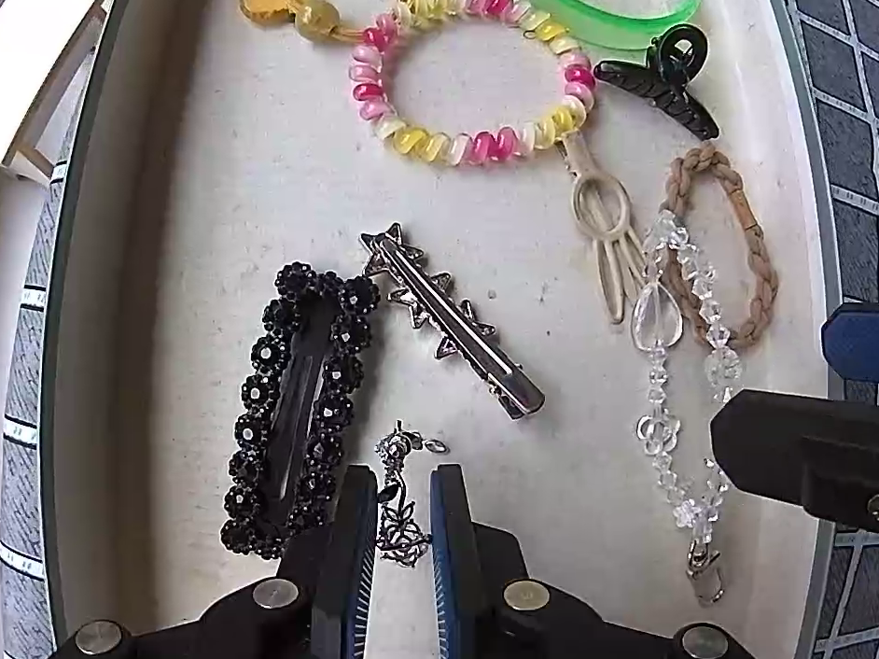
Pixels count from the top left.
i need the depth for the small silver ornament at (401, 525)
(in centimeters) About 15.1 cm.
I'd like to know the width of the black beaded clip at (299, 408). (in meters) About 0.030 m.
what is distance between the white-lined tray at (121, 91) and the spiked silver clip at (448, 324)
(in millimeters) About 117 mm.
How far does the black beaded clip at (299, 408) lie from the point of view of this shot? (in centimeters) About 14.9 cm.
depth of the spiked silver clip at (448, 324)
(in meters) About 0.154 m.
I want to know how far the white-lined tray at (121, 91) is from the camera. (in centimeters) About 14.2 cm.
